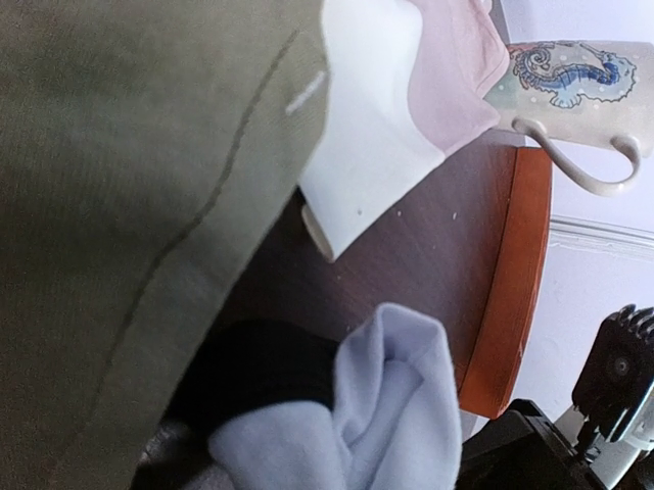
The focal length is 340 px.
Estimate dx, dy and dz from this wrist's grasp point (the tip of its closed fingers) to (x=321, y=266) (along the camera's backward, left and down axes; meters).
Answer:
(-0.010, 0.006, -0.049)

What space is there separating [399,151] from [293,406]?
86mm

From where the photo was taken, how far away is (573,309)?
0.62 metres

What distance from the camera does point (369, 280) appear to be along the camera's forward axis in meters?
0.13

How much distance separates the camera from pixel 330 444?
0.07 meters

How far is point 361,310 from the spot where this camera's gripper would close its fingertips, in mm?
47

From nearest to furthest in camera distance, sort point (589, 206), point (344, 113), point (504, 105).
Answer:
point (344, 113) < point (504, 105) < point (589, 206)

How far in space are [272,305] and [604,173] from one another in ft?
2.31

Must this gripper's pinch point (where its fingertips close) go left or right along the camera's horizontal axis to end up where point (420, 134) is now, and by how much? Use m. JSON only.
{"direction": "right", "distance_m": 0.031}

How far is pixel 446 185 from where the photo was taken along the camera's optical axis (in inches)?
7.19

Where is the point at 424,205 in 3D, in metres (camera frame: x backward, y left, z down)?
(-0.161, -0.042, -0.024)

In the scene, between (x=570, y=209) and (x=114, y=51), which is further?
(x=570, y=209)

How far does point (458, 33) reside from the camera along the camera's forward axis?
6.16 inches

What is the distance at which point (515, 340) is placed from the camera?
12.78 inches

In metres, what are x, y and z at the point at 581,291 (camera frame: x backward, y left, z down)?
(-0.628, -0.544, 0.080)

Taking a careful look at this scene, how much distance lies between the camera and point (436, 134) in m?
0.14

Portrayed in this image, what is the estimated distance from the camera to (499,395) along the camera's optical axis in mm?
311

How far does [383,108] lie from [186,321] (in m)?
0.09

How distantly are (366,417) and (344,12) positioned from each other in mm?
109

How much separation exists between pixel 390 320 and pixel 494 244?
28.0 centimetres

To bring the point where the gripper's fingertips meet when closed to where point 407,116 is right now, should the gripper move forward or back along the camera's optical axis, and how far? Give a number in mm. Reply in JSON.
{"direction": "forward", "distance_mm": 20}

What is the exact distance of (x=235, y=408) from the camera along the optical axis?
0.07 meters

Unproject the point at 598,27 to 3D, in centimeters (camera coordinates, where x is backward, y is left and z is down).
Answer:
(-33.3, -39.3, -34.3)

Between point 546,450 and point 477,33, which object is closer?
point 546,450

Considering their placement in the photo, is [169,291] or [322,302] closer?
[169,291]

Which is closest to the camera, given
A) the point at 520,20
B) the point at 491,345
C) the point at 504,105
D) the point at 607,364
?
the point at 607,364

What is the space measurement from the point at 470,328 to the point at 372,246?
22.0 cm
